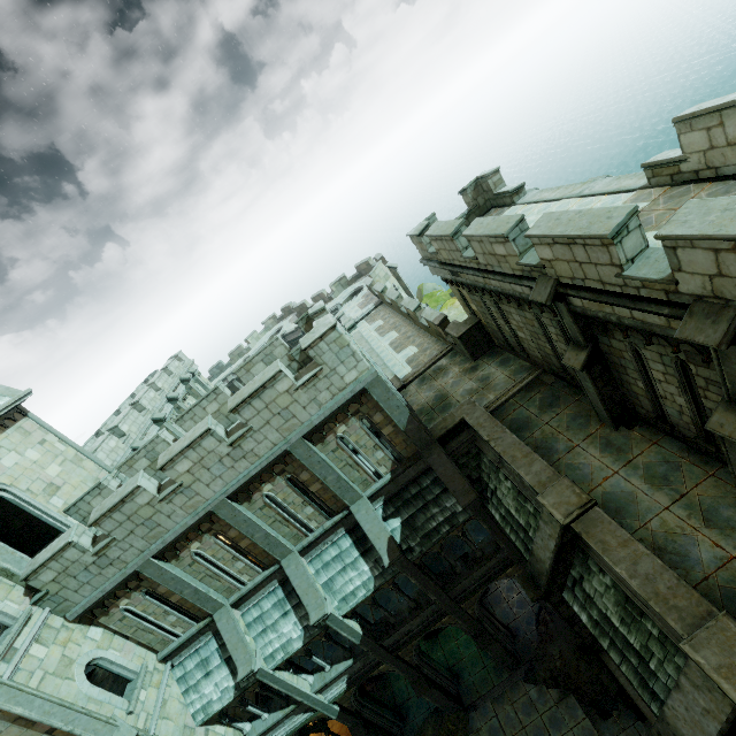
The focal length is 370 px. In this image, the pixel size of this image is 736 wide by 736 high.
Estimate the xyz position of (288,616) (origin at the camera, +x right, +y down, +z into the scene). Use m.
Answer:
(-2.90, 9.03, 13.34)

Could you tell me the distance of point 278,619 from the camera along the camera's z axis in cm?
1340

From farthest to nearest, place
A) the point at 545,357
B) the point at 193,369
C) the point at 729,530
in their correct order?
the point at 193,369 → the point at 545,357 → the point at 729,530

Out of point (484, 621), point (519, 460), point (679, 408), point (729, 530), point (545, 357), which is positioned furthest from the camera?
point (484, 621)

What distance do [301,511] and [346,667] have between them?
261 inches

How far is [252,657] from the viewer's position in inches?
501

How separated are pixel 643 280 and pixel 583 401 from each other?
633cm

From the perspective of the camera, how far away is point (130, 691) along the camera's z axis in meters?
12.4

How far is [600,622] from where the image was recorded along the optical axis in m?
8.23

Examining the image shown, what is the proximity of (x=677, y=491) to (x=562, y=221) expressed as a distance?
6367 millimetres

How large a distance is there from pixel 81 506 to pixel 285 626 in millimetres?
9272

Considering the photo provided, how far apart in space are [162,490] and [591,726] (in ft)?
57.4

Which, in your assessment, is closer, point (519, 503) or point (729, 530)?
point (729, 530)

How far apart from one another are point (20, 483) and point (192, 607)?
8.00 meters

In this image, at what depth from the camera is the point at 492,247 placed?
9.59 m

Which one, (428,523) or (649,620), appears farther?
(428,523)

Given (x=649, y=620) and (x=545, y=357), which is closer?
(x=649, y=620)

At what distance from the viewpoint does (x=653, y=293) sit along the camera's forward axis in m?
5.95

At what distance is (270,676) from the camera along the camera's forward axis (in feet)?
43.2

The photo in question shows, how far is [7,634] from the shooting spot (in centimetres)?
1070

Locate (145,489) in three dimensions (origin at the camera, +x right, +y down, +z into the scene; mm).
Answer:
(-6793, 3704, 11234)

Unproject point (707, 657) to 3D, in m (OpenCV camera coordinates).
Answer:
(5.08, 4.32, 5.50)

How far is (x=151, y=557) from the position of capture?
39.5 ft
